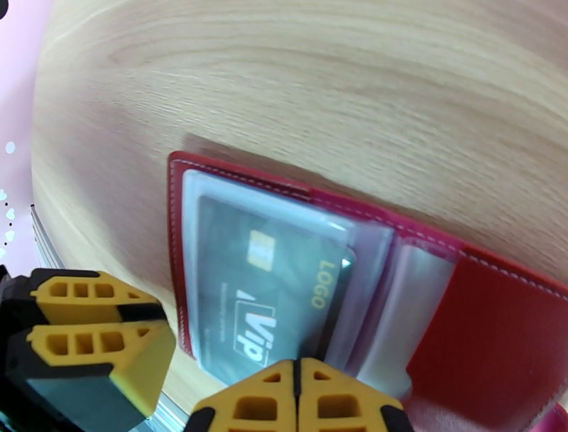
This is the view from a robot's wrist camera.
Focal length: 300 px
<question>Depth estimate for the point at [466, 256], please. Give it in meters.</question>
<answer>Somewhere near 0.064 meters.</answer>
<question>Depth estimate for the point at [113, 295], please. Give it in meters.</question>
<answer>Somewhere near 0.116 meters.</answer>
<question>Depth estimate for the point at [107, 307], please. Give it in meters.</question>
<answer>Somewhere near 0.104 meters.</answer>
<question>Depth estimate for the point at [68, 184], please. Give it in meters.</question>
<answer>Somewhere near 0.202 meters.</answer>
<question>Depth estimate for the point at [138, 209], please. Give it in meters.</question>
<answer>Somewhere near 0.138 meters.</answer>
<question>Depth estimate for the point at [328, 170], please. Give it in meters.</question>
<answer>Somewhere near 0.082 meters.</answer>
